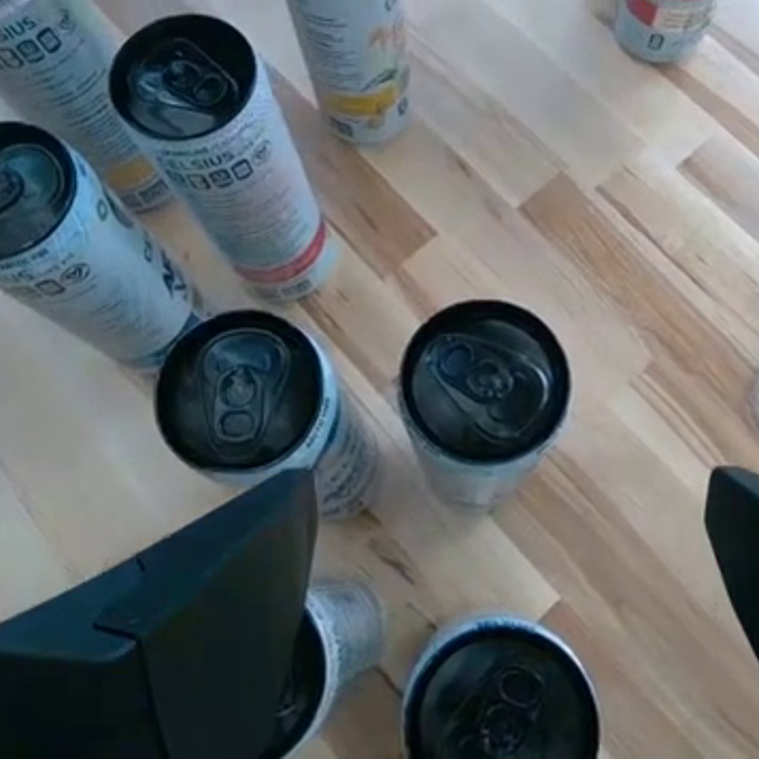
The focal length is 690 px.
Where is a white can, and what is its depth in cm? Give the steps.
Pixel: (353, 39)
Edge pixels: (308, 71), (406, 62)
Size in the image = sqrt((406 - 308)**2 + (71 - 62)**2) = 98 px
Real size ~ 5.2 cm
Depth = focal length * real size / size in the image = 690 * 5.2 / 98 = 36.6 cm
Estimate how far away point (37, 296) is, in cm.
25.8
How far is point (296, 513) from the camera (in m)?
0.09
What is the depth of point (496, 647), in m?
0.20
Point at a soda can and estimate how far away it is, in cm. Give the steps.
Pixel: (24, 217)
Edge pixels: (23, 303), (103, 185)
Size in the image = sqrt((103 - 23)**2 + (303 - 185)**2) = 143 px
Real size ~ 5.4 cm
Depth = focal length * real size / size in the image = 690 * 5.4 / 143 = 26.1 cm
